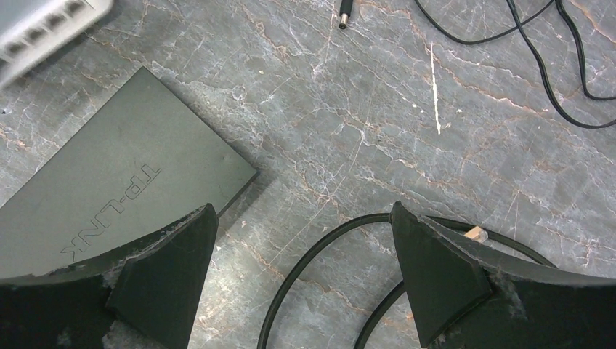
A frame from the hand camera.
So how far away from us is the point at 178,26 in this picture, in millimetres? Approximately 225 mm.
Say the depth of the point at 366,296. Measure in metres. Approximately 0.226 m.
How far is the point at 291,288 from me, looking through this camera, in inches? 8.8 in.
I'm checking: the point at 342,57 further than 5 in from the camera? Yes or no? yes
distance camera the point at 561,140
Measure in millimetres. It's 239 mm away.
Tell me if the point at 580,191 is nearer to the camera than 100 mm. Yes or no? no
